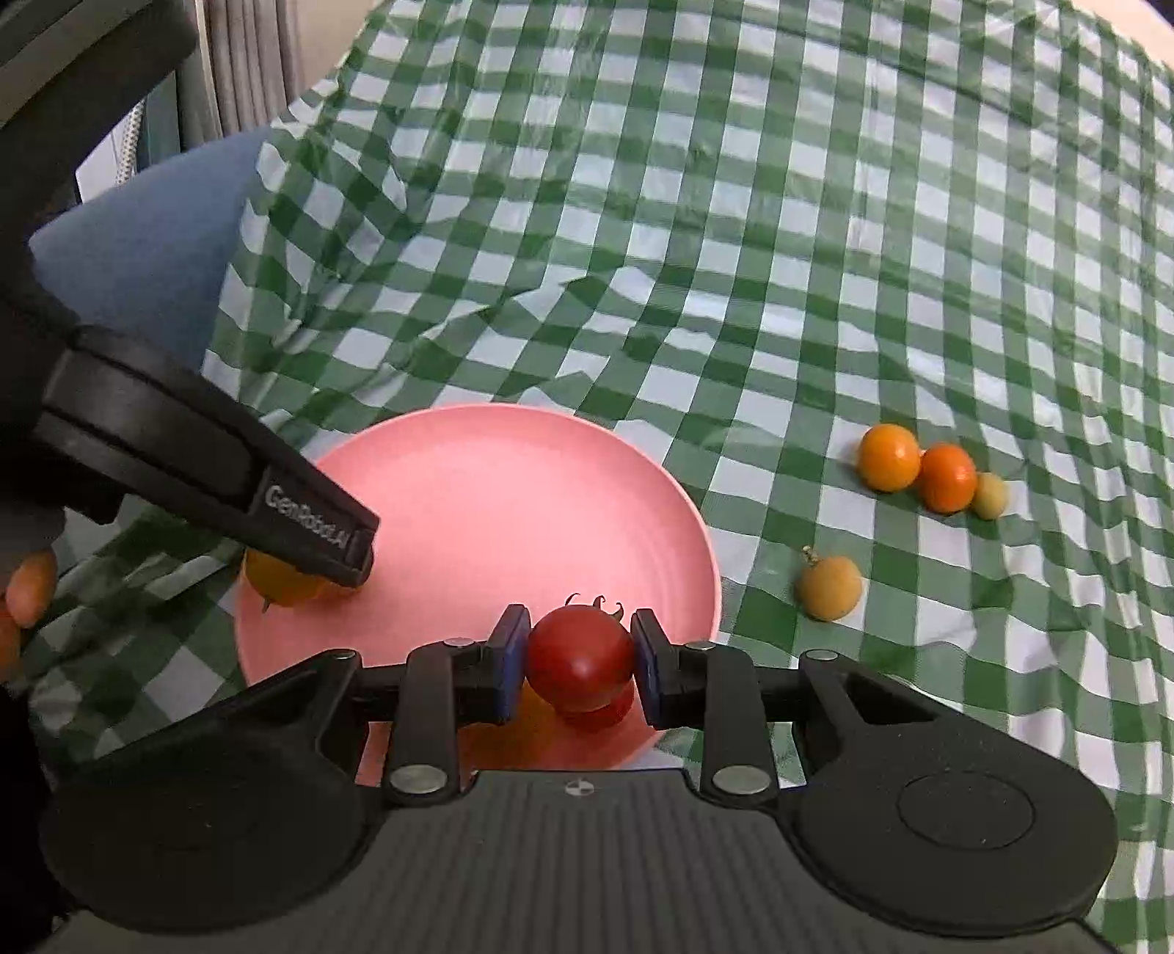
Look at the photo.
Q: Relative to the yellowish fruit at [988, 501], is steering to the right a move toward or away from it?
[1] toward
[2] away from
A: 1
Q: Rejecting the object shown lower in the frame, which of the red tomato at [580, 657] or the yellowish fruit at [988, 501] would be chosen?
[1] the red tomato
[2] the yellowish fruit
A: 2
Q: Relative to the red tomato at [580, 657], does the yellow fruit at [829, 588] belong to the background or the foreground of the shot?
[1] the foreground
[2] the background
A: 2
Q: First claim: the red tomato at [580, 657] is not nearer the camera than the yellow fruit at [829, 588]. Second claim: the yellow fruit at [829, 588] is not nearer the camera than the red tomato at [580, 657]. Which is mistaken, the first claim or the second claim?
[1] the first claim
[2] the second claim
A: 1
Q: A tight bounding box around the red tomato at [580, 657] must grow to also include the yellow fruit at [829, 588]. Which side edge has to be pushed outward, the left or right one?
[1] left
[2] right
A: 2
